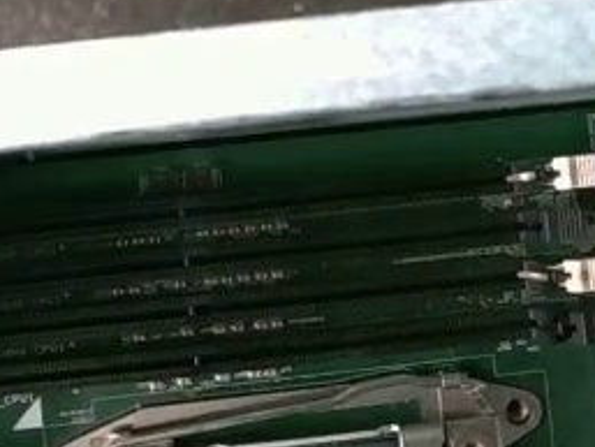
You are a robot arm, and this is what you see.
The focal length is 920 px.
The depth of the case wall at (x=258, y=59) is 4.7 cm.
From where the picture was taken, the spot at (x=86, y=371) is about 19.3 cm away.
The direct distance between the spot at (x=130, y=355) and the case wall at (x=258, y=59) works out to 15.4 cm.
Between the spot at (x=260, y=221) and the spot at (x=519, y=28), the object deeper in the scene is the spot at (x=260, y=221).
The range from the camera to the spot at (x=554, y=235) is 18.8 cm.
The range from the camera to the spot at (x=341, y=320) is 19.6 cm.
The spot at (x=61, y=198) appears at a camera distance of 19.3 cm.
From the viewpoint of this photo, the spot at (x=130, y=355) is 19.3 cm away.
